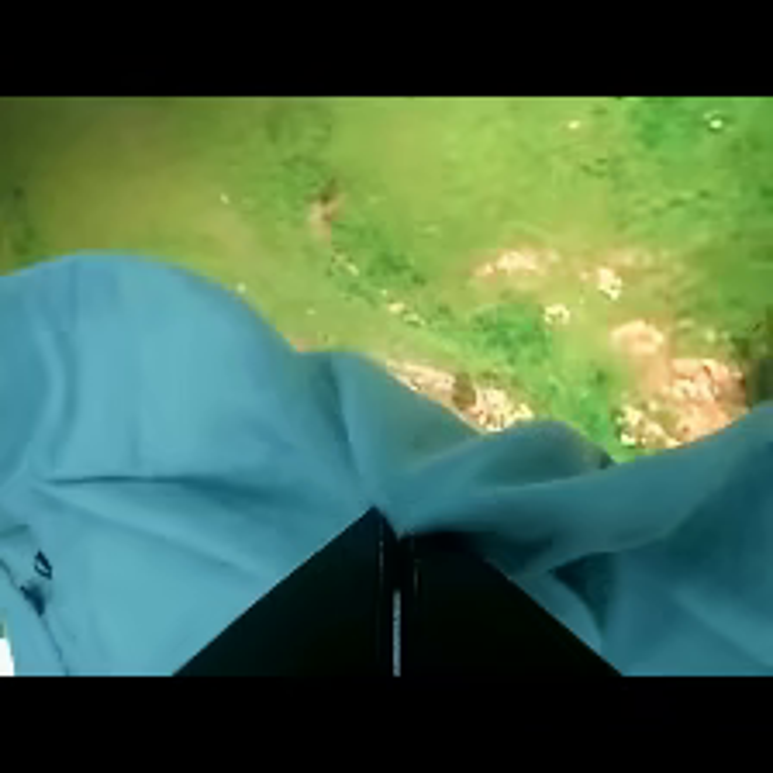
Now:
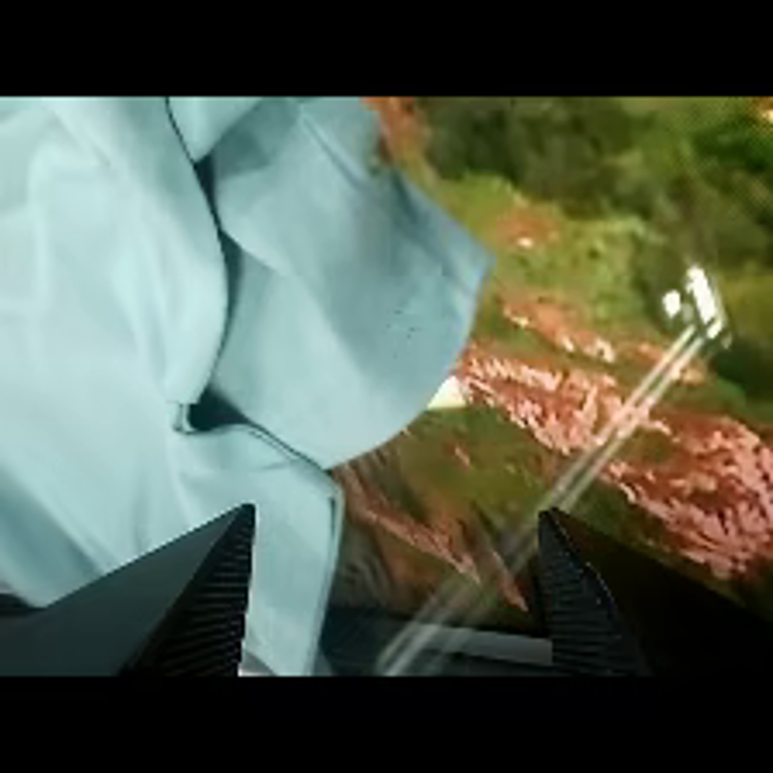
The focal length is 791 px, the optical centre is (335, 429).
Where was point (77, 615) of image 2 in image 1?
on the gripper
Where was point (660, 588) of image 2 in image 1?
on the gripper
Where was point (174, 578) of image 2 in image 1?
on the gripper
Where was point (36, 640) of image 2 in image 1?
on the gripper
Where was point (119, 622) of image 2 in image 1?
on the gripper
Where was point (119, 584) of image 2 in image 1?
on the gripper
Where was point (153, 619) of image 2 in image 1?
on the gripper
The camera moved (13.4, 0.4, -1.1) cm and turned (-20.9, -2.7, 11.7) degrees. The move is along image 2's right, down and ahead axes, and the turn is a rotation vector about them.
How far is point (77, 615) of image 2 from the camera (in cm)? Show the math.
Match in image 1: it moves with the camera, so can't triangulate
Estimated depth ≈ 12.0 cm
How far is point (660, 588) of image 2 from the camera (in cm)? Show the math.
Match in image 1: it moves with the camera, so can't triangulate
Estimated depth ≈ 13.2 cm
